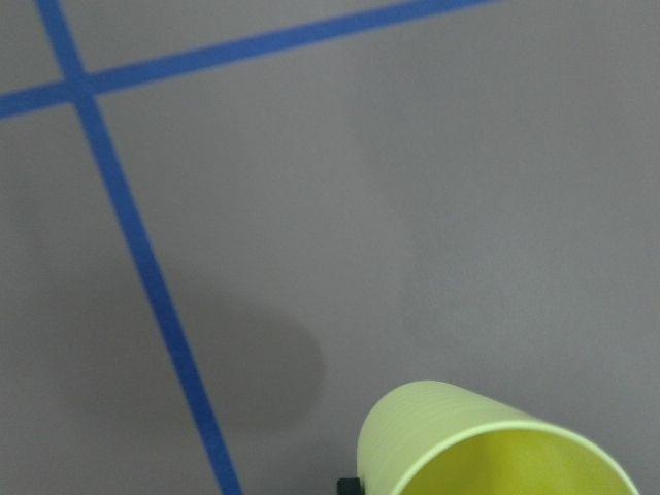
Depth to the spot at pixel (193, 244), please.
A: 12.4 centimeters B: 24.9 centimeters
B
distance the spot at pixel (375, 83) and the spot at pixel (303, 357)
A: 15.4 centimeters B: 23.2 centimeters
A
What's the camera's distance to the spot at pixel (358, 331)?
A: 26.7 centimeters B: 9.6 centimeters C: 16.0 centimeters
A
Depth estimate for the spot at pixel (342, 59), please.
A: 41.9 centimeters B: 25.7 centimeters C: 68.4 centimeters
B
